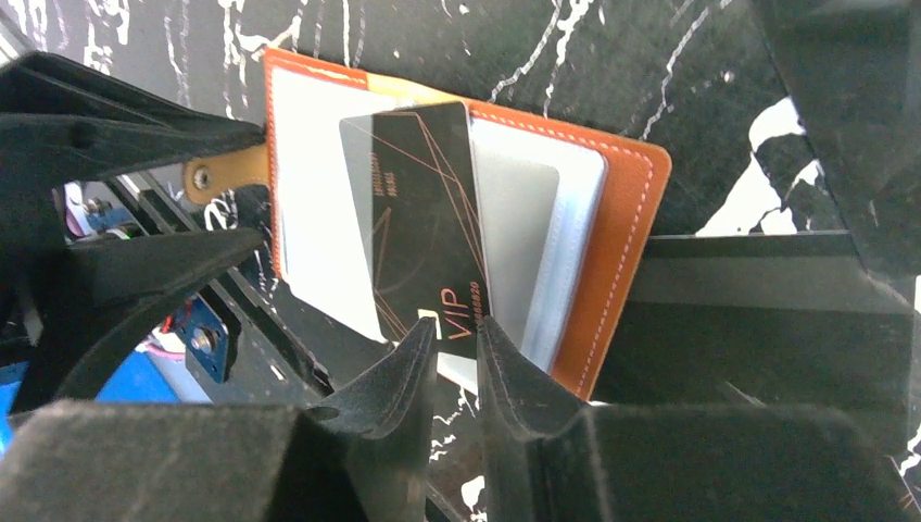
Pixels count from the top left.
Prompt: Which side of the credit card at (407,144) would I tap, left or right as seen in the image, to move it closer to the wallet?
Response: left

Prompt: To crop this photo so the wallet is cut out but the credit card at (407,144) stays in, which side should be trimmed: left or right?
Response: right

